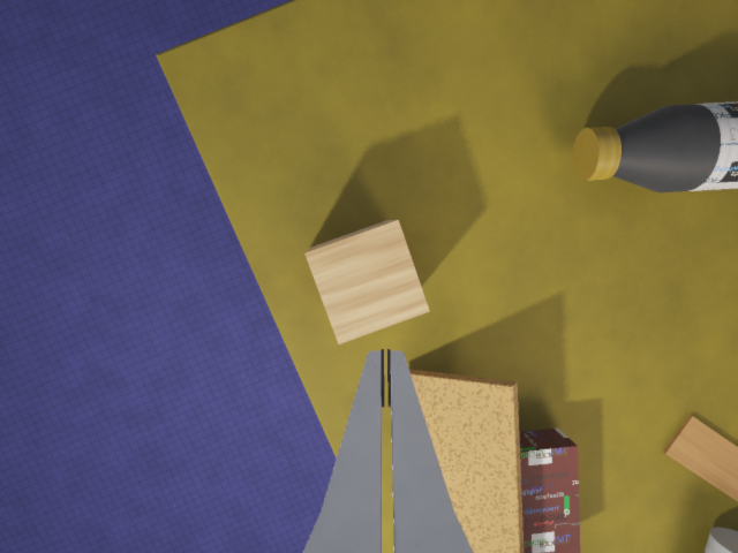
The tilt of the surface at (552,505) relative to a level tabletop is 0°.
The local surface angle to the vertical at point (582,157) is 0°.
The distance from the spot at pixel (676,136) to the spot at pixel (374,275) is 182 mm.
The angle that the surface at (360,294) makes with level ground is 0°.
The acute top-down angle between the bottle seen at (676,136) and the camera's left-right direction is 4°.
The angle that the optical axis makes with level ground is 82°.
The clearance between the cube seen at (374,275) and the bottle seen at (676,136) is 116 mm.
